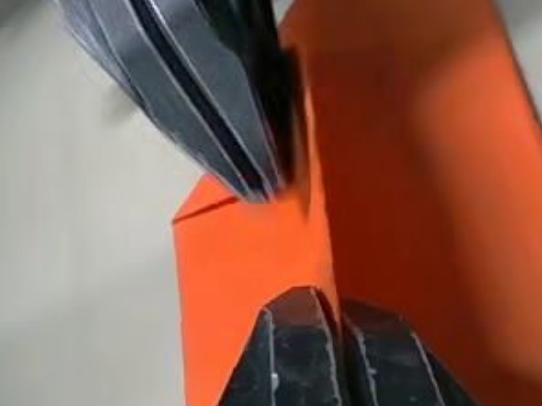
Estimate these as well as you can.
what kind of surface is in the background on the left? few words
Plain pale surface
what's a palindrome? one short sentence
A palindrome is a word or phrase that reads the same forwards and backwards.
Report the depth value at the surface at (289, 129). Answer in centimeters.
11.3 cm
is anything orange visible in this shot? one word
Yes
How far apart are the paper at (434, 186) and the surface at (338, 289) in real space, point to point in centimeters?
2.2 cm
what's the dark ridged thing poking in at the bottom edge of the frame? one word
Gripper
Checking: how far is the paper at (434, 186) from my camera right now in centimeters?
11.0 cm
